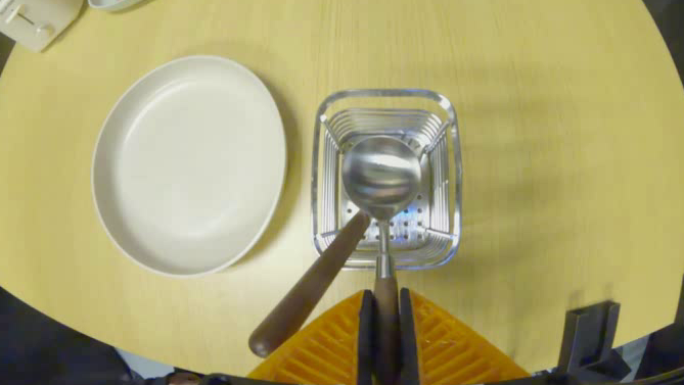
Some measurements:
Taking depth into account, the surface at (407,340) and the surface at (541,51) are 32 centimeters apart.
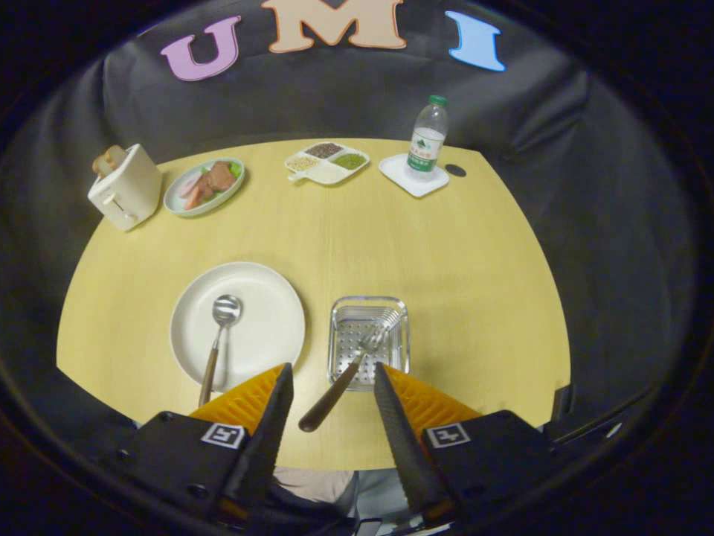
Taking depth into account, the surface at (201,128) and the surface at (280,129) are 31 centimeters apart.
